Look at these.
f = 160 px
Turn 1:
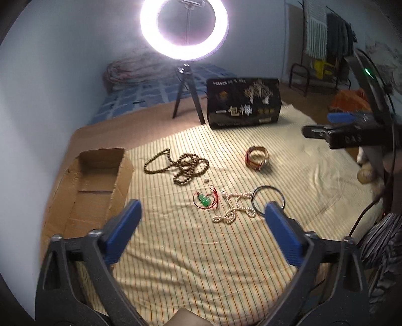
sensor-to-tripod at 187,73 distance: 42.0 centimeters
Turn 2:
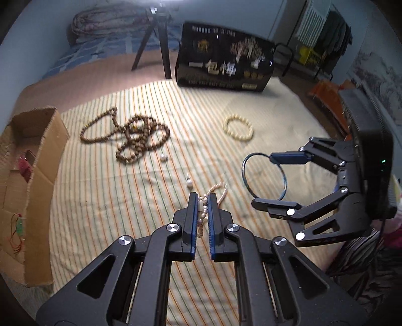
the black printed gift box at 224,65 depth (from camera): 29.5 centimeters
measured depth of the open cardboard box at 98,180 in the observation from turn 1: 32.4 centimeters
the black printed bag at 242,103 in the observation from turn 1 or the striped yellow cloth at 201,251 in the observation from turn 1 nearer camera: the striped yellow cloth
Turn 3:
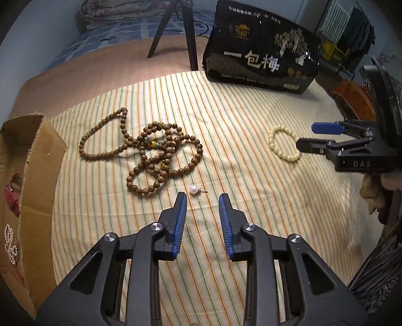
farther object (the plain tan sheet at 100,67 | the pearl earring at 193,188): the plain tan sheet
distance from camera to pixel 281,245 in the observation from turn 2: 6.1 centimeters
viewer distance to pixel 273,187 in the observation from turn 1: 29.2 centimeters
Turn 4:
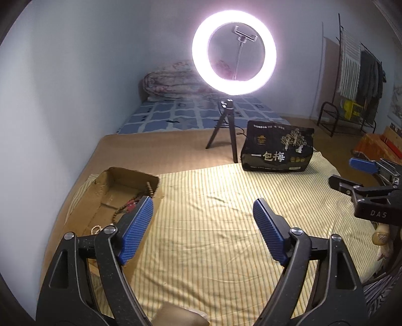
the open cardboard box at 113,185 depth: 38.1 centimeters
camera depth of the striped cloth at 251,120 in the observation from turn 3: 20.9 centimeters
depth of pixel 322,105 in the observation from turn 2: 119.4 centimeters
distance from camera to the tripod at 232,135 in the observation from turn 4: 48.3 centimeters
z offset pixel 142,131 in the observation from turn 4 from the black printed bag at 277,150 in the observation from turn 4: 28.0 centimeters
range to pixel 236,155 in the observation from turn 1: 36.9 centimeters
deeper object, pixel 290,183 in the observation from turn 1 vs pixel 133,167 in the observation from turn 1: pixel 133,167 in the observation from turn 1
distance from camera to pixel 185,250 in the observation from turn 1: 22.1 centimeters
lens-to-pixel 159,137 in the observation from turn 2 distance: 22.8 centimeters
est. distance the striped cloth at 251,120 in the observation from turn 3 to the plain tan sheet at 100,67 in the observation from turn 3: 33.4 centimeters
